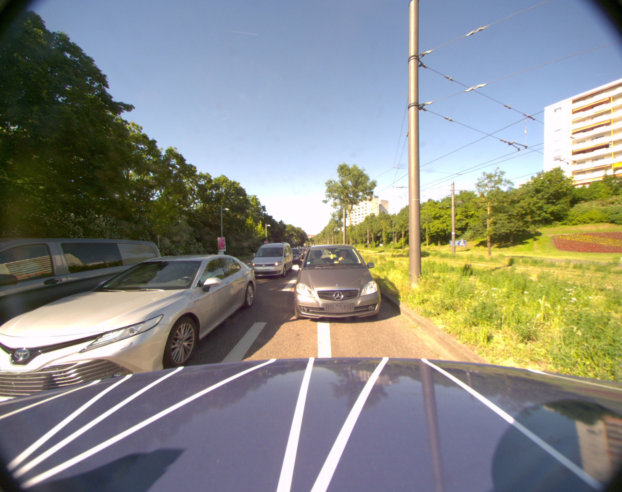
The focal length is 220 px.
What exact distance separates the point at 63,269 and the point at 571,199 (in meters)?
58.1

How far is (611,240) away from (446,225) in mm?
20894

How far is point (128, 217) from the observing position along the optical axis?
1847 cm

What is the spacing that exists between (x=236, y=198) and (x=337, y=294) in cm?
2840

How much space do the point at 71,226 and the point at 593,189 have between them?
67087mm

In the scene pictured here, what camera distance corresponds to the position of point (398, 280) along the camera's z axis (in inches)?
282

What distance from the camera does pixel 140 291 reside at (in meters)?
4.19

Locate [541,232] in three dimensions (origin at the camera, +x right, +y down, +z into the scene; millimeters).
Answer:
(37187, -2504, 35481)

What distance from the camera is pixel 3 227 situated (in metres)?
11.0

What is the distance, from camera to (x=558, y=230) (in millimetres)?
34491

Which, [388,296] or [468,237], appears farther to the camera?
[468,237]

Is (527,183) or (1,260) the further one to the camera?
(527,183)

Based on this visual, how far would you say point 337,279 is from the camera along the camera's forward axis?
15.2ft

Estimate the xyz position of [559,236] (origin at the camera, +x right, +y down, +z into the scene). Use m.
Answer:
(36.83, -1.79, 32.57)

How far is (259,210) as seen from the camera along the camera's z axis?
55.2 meters

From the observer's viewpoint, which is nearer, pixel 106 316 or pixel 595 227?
pixel 106 316

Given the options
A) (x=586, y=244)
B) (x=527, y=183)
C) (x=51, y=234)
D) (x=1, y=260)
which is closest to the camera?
(x=1, y=260)

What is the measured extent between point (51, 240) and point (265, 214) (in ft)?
150

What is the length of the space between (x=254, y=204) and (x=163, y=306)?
176 feet

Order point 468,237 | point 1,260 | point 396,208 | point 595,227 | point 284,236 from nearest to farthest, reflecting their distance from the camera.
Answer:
1. point 1,260
2. point 396,208
3. point 595,227
4. point 468,237
5. point 284,236

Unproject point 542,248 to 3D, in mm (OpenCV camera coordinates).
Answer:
(32473, 22, 30822)

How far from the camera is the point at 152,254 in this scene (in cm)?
622

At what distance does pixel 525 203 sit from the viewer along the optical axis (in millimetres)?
31469
